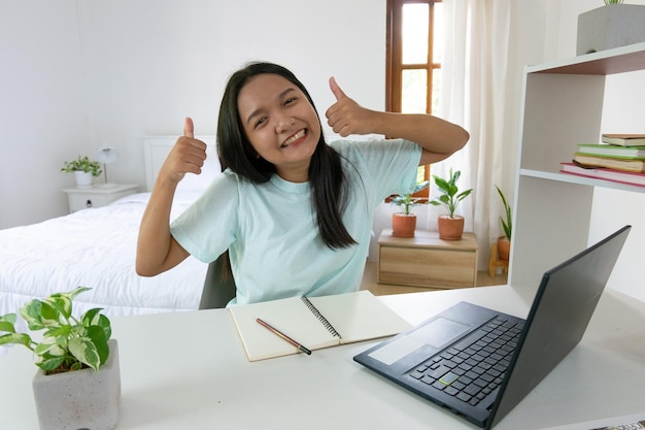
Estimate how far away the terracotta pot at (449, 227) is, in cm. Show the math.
Edges: (437, 227), (463, 227)
True span ~ 19.2 cm
Apparent span = 463 - 437 = 26 px
Focal length ~ 430 px
Depth = focal length * true span / apparent span = 430 * 19.2 / 26 = 317.5 cm
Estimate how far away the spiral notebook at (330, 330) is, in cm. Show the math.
Edges: (239, 338), (396, 312)
True span ~ 32.2 cm
Apparent span = sqrt((396 - 239)**2 + (338 - 312)**2) = 159 px
Depth = focal length * true span / apparent span = 430 * 32.2 / 159 = 87.1 cm
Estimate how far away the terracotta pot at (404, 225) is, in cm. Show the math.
Edges: (404, 213), (404, 238)
True span ~ 18.8 cm
Apparent span = 238 - 213 = 25 px
Depth = focal length * true span / apparent span = 430 * 18.8 / 25 = 323.4 cm
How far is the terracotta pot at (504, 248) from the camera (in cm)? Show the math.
Edges: (503, 236), (503, 260)
True span ~ 18.3 cm
Apparent span = 260 - 236 = 24 px
Depth = focal length * true span / apparent span = 430 * 18.3 / 24 = 327.9 cm
